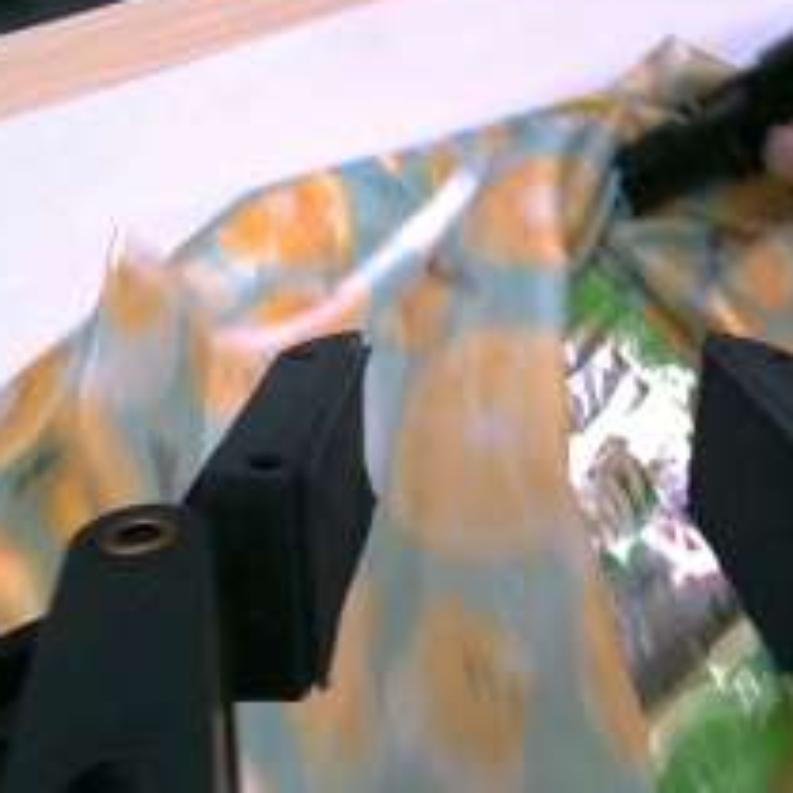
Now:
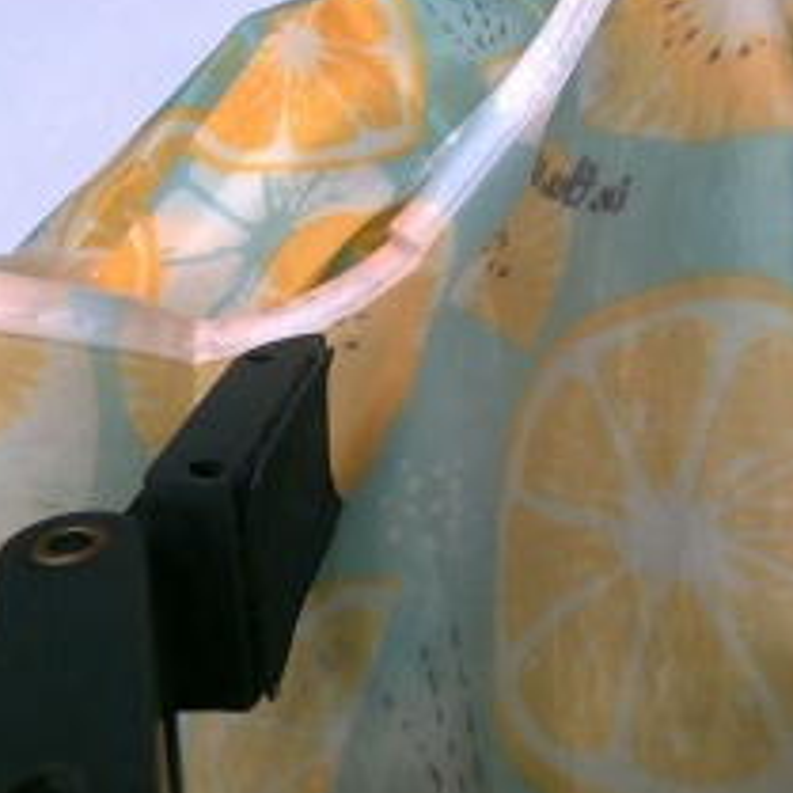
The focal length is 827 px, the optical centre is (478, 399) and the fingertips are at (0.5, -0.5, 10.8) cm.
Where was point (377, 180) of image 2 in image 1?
[320, 280]
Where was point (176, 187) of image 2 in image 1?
[203, 256]
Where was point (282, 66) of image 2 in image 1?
[274, 212]
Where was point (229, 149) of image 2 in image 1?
[239, 244]
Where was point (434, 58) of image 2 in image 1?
[359, 222]
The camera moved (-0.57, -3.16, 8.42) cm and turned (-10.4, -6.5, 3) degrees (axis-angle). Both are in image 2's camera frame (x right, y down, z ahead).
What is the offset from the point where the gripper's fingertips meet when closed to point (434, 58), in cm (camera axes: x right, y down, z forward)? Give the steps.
Same point in image 1: (359, 222)
Lens distortion: small, but the parallax is too slight for a reliable depth
Depth by eye: about 14.0 cm
Right of the camera = (x - centre x) * depth / focal length = (434 - 478) * 14.0 / 827 = -0.7 cm
Down from the camera = (y - centre y) * depth / focal length = (58 - 399) * 14.0 / 827 = -5.8 cm
Offset = (right, down, depth) - fingertips = (-0.7, -5.8, 14.0) - (0.5, -0.5, 10.8) = (-1.2, -5.3, 3.2) cm
Is that point where the fingertips would close? no
